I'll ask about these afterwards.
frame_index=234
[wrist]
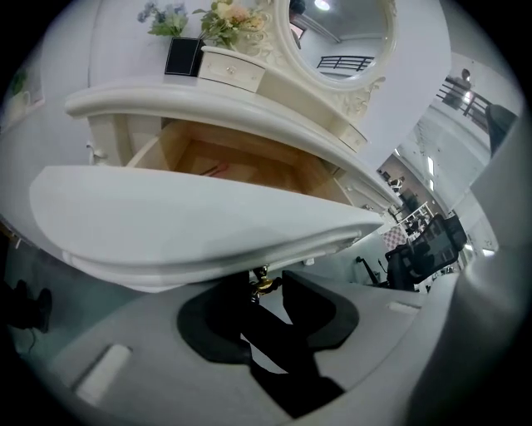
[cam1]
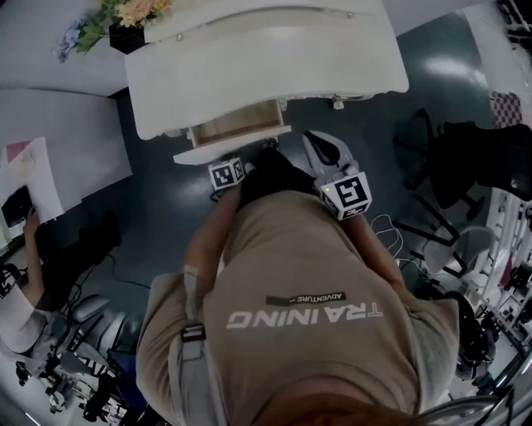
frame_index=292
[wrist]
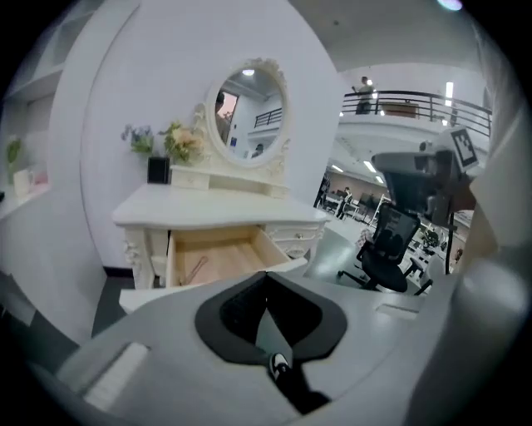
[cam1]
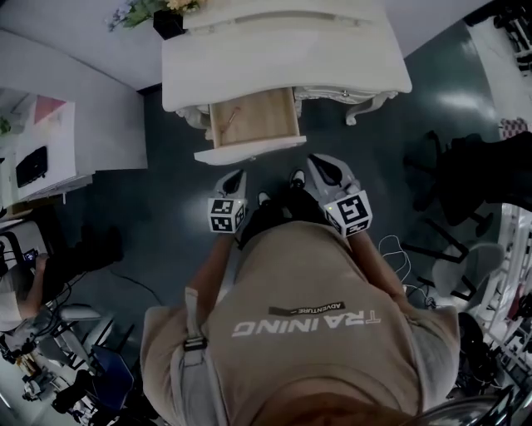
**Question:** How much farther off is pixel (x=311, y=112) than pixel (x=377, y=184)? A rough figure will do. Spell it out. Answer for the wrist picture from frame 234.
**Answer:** one hundred seventy millimetres

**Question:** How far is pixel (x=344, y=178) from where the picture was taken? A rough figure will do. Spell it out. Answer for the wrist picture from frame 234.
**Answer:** two hundred fifty-nine millimetres

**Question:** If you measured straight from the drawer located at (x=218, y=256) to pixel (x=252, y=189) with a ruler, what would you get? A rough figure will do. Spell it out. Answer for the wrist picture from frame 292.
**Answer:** five hundred twelve millimetres

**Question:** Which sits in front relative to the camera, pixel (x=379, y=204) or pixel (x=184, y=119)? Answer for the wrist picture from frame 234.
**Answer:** pixel (x=184, y=119)

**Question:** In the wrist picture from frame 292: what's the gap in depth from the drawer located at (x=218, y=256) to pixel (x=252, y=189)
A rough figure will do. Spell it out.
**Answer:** four hundred eight millimetres

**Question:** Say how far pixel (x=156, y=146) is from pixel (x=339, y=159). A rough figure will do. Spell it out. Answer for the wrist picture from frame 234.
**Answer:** two hundred seventy-five millimetres

